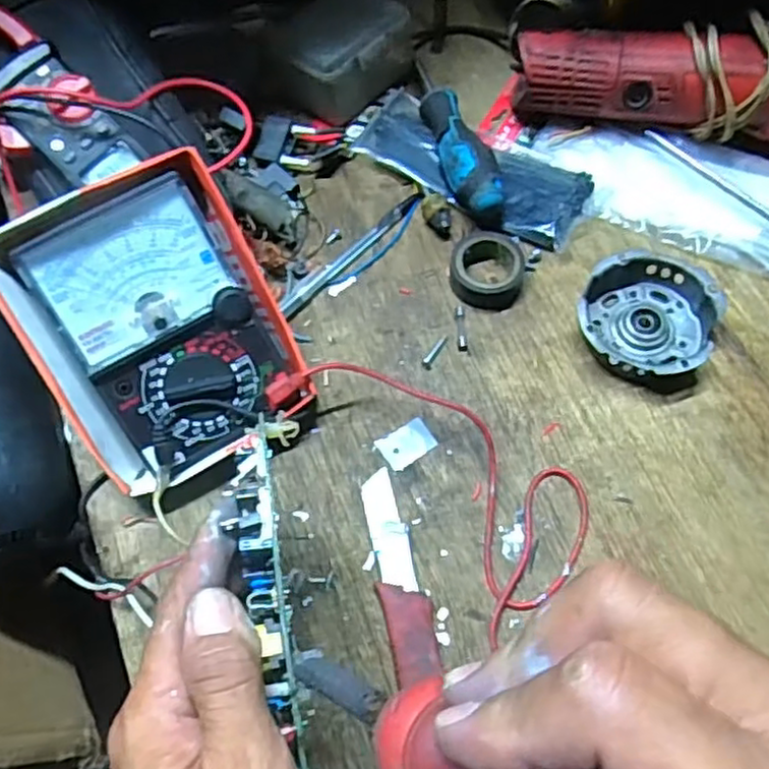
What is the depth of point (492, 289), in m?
0.465
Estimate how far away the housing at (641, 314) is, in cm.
45.2
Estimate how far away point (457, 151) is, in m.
0.499
